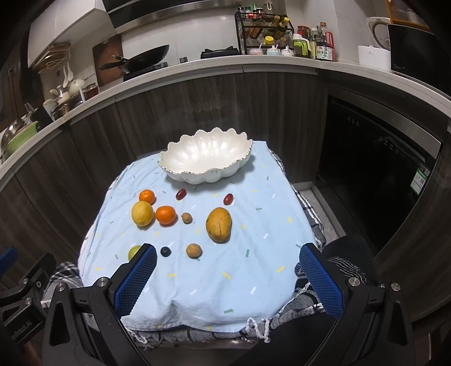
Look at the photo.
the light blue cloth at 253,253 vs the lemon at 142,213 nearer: light blue cloth
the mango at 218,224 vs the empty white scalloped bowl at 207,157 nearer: mango
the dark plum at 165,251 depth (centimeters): 30.8
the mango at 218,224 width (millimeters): 50
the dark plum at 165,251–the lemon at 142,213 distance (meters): 0.107
